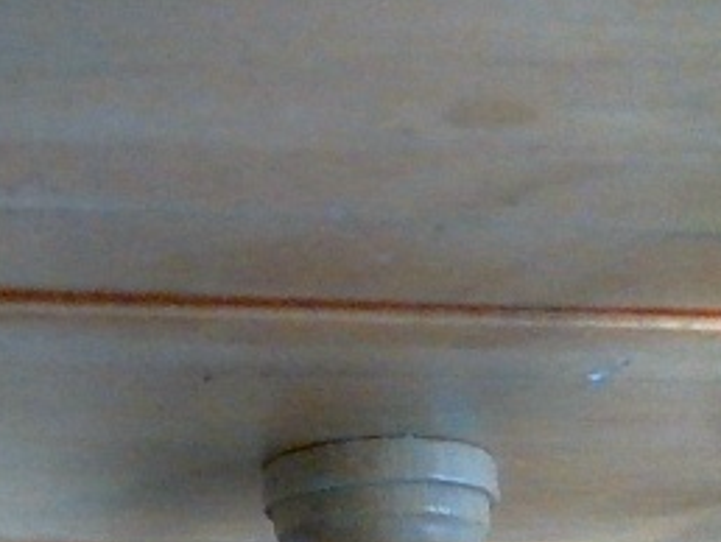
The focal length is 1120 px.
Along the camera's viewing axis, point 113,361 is 70 mm out.
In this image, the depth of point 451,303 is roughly 66 mm.
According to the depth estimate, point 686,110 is 57 mm from the camera.
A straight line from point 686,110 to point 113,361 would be 37 mm long.
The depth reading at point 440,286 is 64 mm.
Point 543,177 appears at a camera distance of 59 mm.
